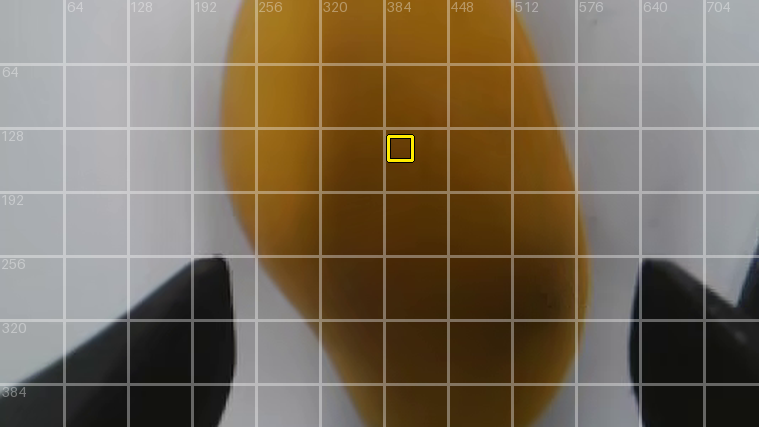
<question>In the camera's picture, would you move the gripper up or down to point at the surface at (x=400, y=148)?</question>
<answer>Up</answer>
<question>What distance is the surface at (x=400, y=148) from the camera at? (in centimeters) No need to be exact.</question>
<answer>12 centimetres</answer>
